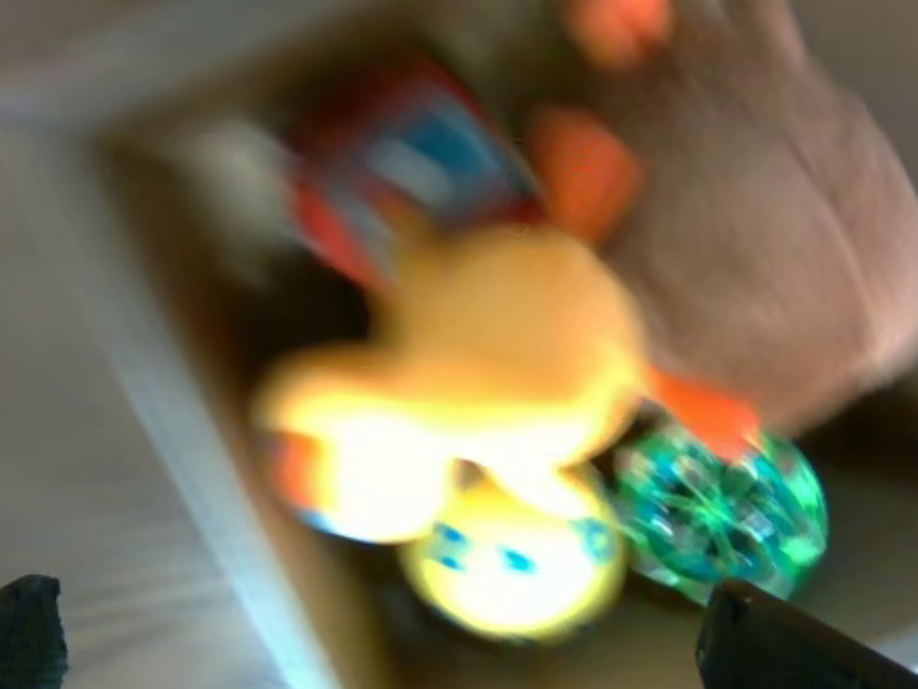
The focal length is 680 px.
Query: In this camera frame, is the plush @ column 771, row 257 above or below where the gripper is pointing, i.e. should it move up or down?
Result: up
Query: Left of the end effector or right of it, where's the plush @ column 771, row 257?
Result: right
